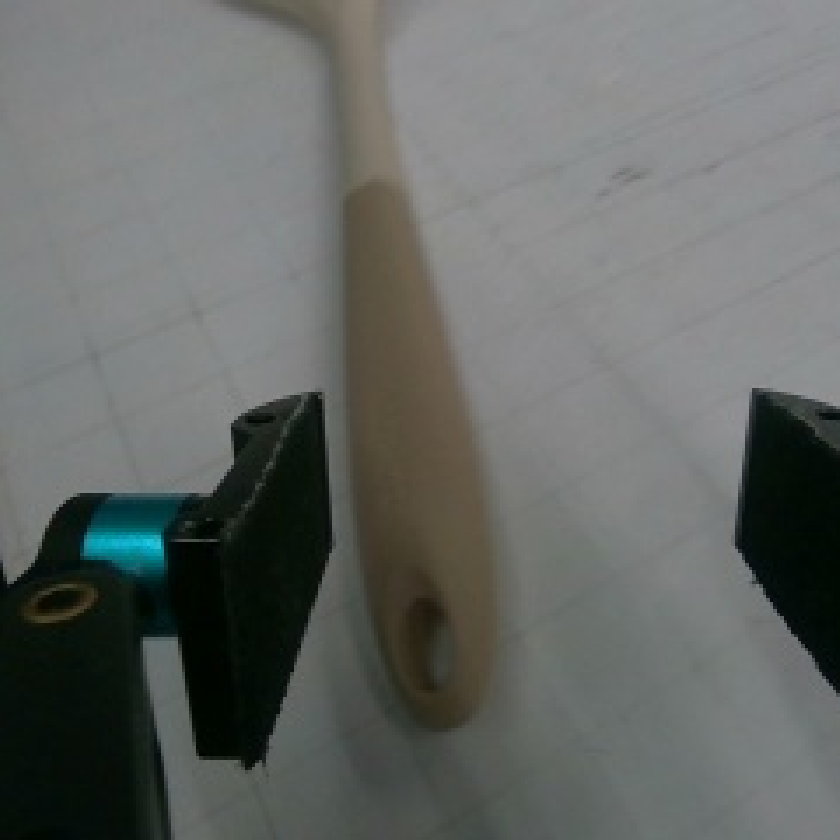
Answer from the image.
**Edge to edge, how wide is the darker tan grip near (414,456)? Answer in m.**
0.024 m

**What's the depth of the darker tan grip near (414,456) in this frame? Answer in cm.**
14.5 cm

